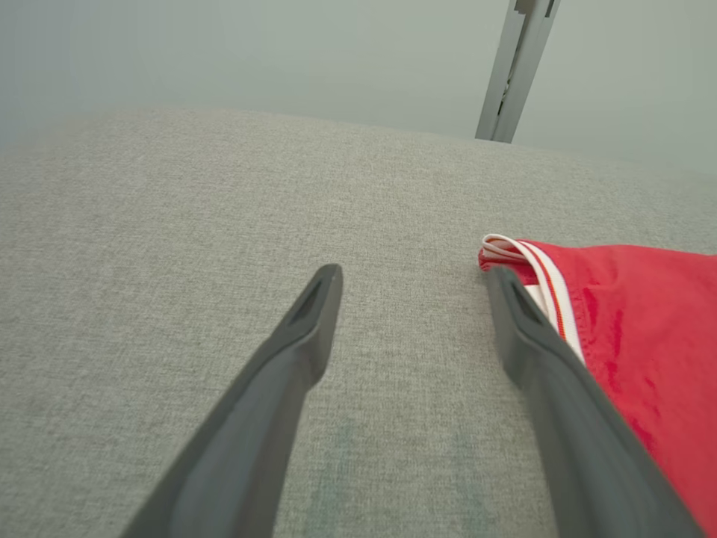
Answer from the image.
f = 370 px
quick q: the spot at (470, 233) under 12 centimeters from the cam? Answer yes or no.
no
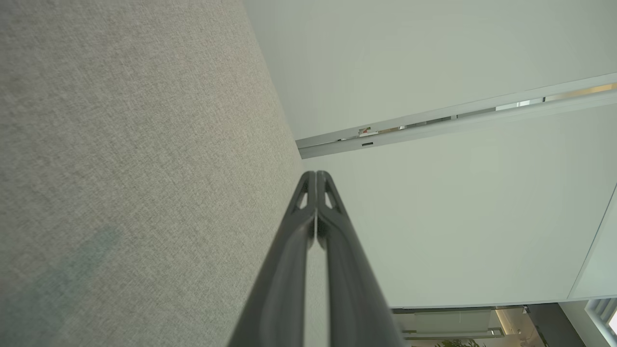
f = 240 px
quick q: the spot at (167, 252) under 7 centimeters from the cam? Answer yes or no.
no
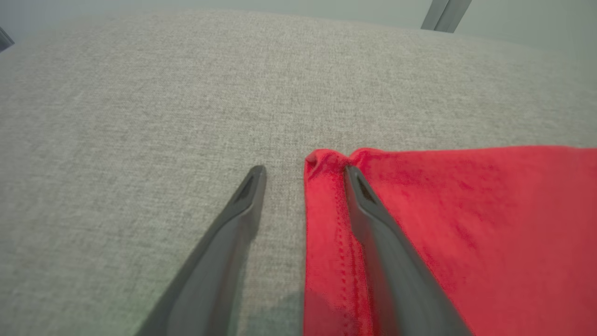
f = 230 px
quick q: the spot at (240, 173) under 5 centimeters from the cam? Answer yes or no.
no
